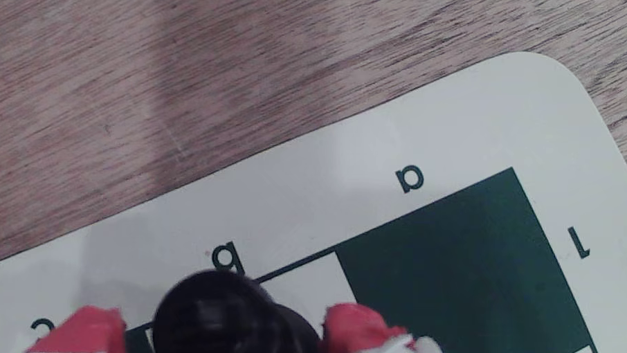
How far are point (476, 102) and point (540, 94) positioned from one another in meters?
0.013

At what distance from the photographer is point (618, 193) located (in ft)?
0.512

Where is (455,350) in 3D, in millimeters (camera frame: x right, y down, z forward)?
(26, 31, 149)

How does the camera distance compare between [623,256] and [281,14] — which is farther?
[281,14]

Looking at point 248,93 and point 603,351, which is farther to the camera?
point 248,93

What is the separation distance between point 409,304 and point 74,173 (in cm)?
7.0

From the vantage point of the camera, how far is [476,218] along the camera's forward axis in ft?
0.513

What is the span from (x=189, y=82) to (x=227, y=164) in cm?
1.9

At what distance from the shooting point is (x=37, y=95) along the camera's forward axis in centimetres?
17.0

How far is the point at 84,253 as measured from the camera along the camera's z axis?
157mm

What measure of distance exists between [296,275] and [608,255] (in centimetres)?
5.9

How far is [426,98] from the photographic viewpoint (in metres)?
0.164

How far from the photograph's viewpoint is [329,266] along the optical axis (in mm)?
155

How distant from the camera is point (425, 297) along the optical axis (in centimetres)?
15.2

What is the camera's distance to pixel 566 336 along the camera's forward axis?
149 mm

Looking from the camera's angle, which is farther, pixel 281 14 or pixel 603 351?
pixel 281 14

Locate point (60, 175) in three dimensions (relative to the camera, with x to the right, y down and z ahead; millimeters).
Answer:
(-50, 0, 164)

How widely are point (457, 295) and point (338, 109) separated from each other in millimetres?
43

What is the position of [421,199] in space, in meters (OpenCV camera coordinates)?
(0.020, 0.004, 0.158)

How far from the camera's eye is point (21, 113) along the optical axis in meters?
0.169
